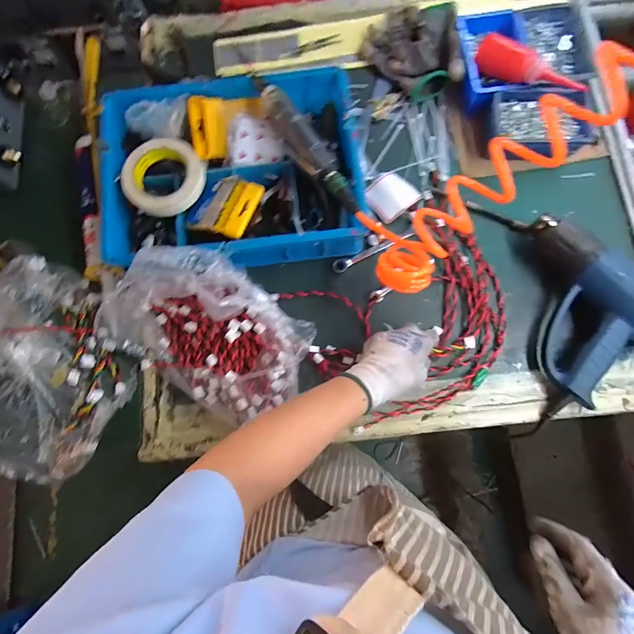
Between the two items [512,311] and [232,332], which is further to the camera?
[512,311]

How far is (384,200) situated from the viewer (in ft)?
1.819

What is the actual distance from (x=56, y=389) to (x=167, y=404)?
15.6cm

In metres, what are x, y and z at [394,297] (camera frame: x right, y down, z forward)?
(0.123, -0.031, 0.535)

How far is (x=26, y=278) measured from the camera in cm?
49.1

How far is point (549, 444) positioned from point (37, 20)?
216.4 cm

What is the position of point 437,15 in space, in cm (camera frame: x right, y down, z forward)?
(20.3, -51.2, 57.5)

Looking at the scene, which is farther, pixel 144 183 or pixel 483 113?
pixel 483 113

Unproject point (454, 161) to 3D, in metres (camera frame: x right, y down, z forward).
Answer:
(0.231, -0.261, 0.569)

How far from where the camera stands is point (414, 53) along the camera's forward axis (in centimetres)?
57.5

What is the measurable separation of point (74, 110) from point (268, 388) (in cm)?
61.6

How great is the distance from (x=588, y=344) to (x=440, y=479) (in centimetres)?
88.6

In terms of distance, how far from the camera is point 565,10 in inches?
22.33

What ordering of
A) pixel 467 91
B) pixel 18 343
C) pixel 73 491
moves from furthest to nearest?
pixel 73 491 → pixel 467 91 → pixel 18 343

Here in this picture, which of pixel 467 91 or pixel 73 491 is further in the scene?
pixel 73 491

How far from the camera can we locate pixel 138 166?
49.3cm

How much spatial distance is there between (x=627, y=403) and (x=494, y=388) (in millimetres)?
187

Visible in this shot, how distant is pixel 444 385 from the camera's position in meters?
0.491

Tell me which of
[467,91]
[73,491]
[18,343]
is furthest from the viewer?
[73,491]

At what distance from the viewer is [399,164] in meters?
0.575

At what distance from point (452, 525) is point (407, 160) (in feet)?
3.827

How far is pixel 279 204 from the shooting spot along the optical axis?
54.5cm

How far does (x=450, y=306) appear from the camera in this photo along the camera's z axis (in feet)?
1.694
